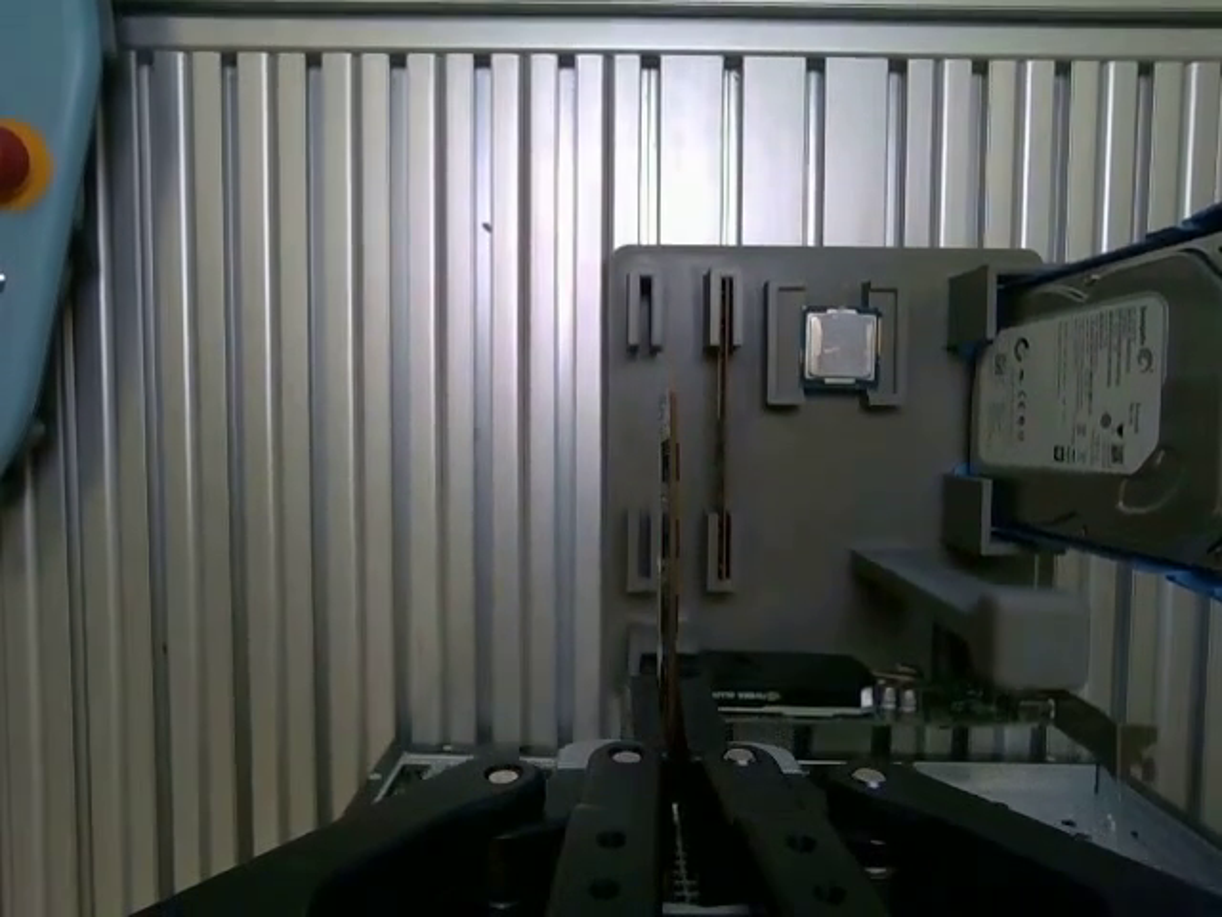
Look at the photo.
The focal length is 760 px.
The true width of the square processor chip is 3.4 cm.
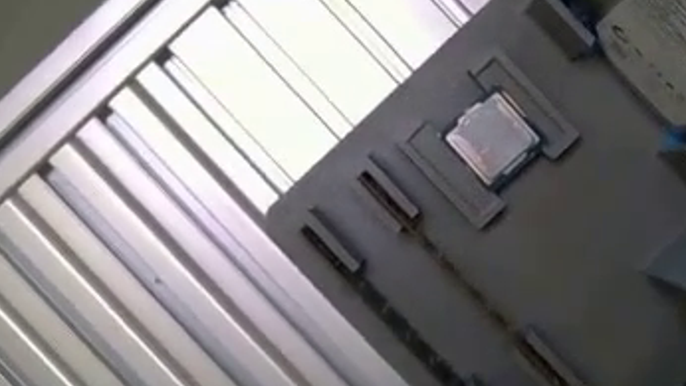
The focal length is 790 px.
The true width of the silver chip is 3.4 cm.
